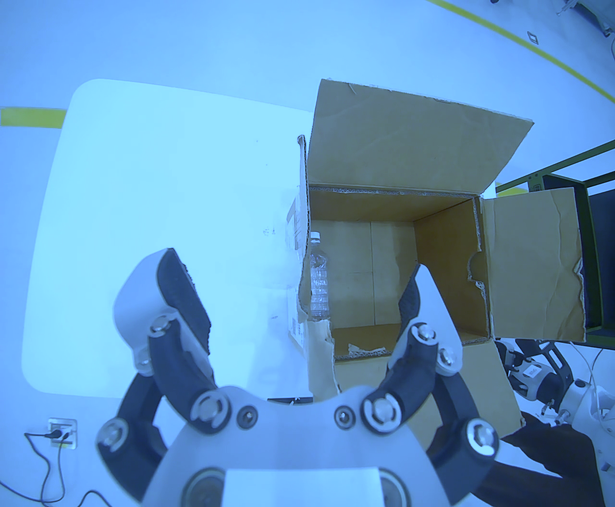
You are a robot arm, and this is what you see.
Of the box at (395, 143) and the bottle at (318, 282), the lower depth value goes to the box.
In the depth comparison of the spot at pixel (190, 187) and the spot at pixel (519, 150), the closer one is the spot at pixel (190, 187).
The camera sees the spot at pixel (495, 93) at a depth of 59.9 inches.
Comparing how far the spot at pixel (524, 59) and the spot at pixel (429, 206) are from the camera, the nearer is the spot at pixel (429, 206).
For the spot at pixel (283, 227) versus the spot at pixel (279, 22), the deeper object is the spot at pixel (279, 22).
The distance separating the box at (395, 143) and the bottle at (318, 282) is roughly 9.7 inches.
